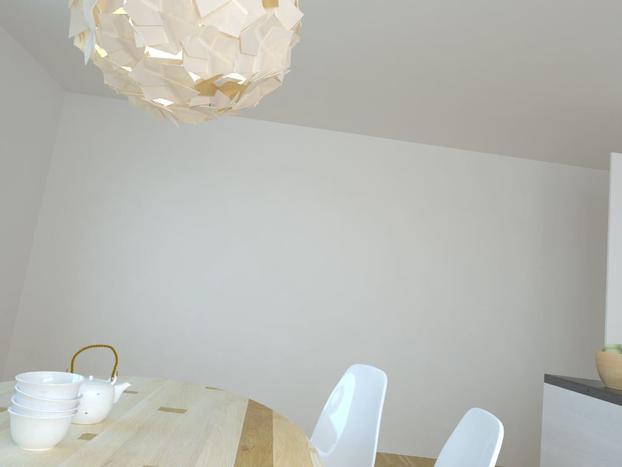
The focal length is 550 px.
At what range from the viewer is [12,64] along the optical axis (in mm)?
3914

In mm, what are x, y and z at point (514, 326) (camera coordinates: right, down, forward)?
(1796, 820, 4936)

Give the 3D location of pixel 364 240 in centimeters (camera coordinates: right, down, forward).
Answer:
(47, 6, 493)

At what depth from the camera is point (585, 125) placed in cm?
413

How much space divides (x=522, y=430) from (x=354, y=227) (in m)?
2.25

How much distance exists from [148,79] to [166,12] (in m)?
0.18

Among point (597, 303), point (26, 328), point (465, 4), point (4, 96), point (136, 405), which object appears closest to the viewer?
point (136, 405)

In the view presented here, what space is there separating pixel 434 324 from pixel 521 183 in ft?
5.03

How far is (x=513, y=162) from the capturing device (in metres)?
5.11

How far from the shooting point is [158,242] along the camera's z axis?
4.80 metres

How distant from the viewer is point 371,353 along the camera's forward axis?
190 inches

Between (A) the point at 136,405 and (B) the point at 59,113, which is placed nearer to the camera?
(A) the point at 136,405

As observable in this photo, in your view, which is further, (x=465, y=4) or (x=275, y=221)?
(x=275, y=221)

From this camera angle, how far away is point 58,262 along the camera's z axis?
15.5 feet

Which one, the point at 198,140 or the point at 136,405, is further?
the point at 198,140

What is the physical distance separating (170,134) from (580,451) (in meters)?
3.94

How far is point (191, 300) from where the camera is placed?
188 inches

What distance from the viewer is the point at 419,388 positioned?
481 centimetres

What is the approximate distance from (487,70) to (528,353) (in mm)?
2674

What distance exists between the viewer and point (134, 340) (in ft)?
15.4

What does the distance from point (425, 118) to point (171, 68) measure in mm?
3347

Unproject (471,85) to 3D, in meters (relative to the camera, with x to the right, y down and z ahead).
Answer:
(1.08, -1.00, 3.68)

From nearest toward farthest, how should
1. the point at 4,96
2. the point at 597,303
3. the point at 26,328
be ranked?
the point at 4,96
the point at 26,328
the point at 597,303
